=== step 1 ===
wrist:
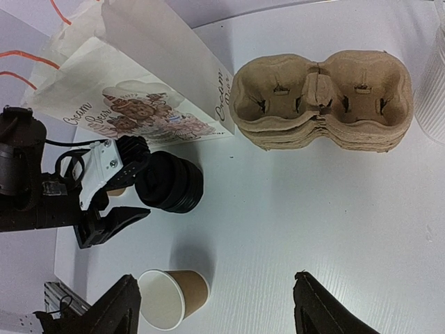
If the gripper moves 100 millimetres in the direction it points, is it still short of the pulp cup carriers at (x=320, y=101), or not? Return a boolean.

true

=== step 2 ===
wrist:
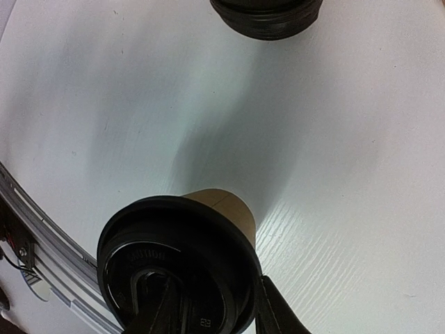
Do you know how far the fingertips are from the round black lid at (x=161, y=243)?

about 31 millimetres

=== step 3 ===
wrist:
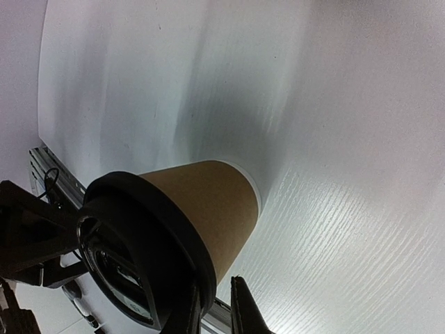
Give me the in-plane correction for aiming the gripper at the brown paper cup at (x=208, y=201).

left by 3 millimetres / up by 25 millimetres

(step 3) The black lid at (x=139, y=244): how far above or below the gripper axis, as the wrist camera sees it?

up by 26 millimetres

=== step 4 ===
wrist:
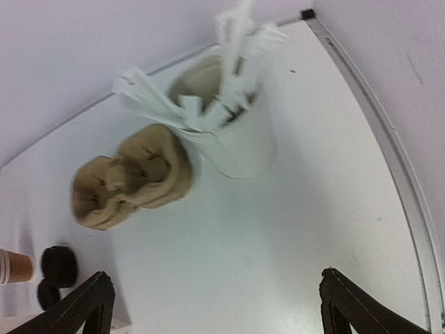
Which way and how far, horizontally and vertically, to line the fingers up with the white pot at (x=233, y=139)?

right by 18 millimetres / up by 9 millimetres

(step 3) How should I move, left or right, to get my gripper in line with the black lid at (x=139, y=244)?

left

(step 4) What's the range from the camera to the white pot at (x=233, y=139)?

about 234 millimetres

